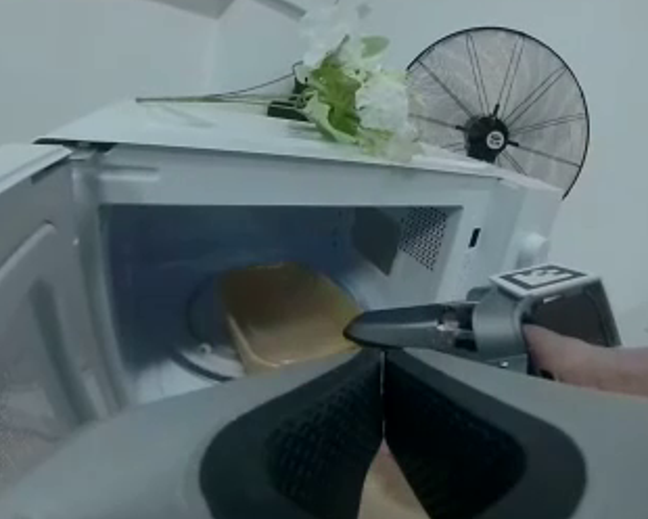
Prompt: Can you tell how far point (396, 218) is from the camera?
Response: about 0.370 metres

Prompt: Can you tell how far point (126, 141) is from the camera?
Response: about 0.141 metres

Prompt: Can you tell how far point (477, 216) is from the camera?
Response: about 0.286 metres

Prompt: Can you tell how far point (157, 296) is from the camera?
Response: about 0.363 metres

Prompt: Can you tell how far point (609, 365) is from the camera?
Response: about 0.133 metres

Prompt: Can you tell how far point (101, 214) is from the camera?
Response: about 0.160 metres

